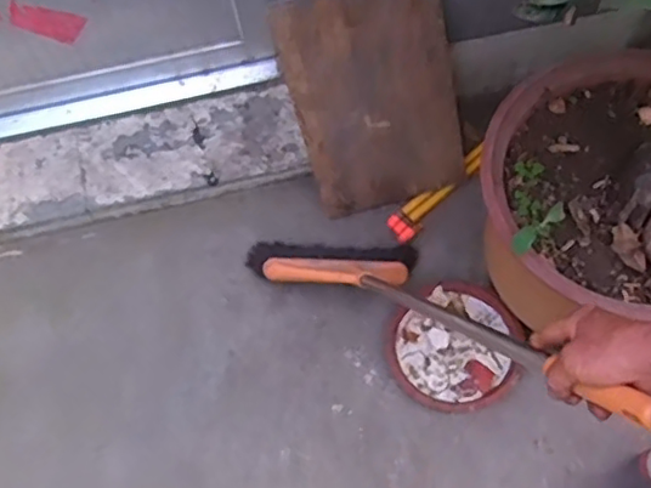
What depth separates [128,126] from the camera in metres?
1.48

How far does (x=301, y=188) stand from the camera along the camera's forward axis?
4.757 ft

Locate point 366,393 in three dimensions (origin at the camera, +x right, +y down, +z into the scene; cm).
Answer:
(7.4, 27.1, 126.3)

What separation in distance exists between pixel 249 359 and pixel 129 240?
1.167 ft

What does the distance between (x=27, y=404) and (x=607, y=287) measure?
3.337 ft

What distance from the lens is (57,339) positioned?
4.389 feet

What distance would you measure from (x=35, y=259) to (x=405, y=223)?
0.74m

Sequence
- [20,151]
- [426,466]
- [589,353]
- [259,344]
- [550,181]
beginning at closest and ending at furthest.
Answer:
[589,353] → [550,181] → [426,466] → [259,344] → [20,151]

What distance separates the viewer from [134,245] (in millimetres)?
1425

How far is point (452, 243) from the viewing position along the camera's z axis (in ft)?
4.53

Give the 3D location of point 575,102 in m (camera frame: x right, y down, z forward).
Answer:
(0.412, -0.234, 1.137)

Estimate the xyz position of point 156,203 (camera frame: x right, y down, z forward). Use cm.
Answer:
(-34.6, -8.4, 145.1)

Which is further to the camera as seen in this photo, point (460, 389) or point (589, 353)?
point (460, 389)

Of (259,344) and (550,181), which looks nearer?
(550,181)

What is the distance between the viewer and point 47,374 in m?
1.31

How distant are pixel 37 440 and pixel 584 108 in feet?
3.62

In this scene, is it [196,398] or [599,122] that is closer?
[599,122]

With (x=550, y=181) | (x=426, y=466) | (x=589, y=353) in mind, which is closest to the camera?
(x=589, y=353)

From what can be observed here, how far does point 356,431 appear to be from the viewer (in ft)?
4.06

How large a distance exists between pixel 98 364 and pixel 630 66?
3.500 ft

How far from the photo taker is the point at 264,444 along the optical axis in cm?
124.3

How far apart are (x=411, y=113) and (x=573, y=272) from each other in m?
0.46

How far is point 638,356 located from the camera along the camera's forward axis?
520 millimetres
